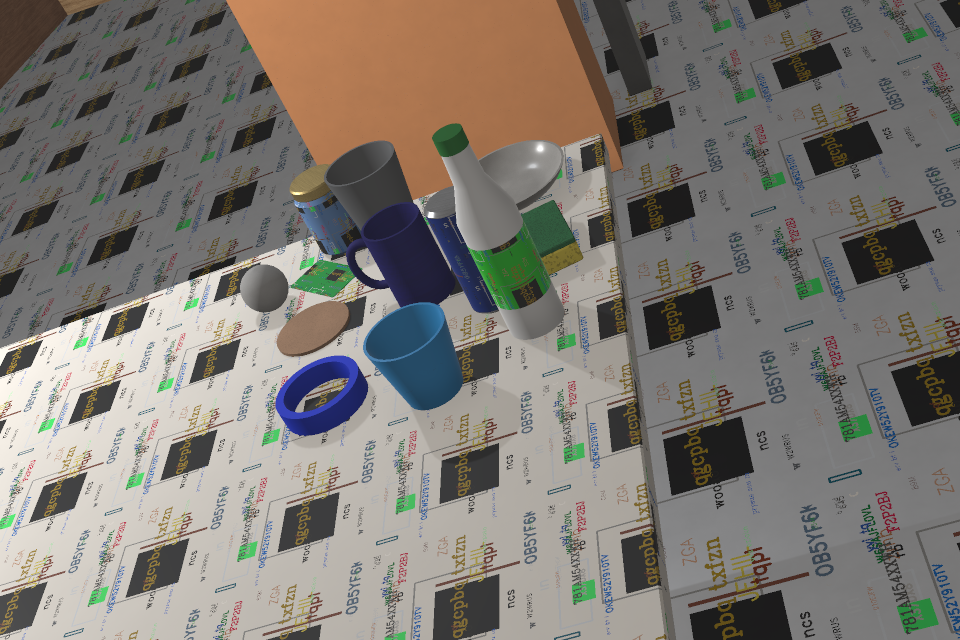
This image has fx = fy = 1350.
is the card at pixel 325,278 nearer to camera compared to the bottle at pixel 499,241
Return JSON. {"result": false}
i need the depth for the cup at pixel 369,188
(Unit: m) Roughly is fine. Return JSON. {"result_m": 1.5}
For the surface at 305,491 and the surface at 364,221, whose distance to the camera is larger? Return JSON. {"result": "surface at 364,221"}
